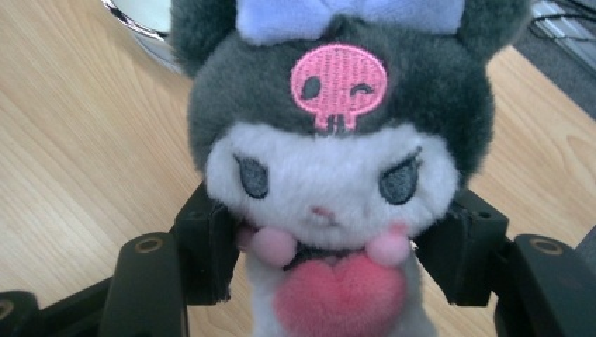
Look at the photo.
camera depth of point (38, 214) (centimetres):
26
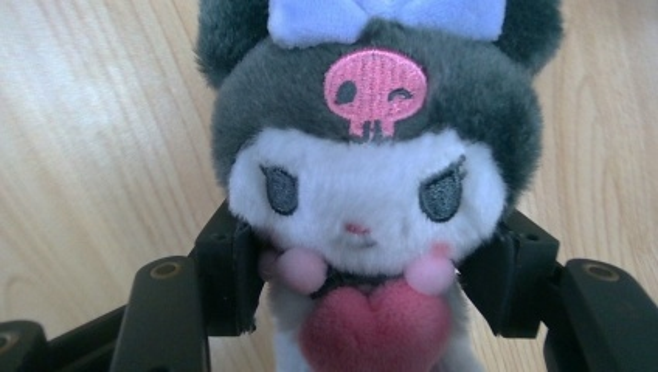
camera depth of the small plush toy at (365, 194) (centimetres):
7
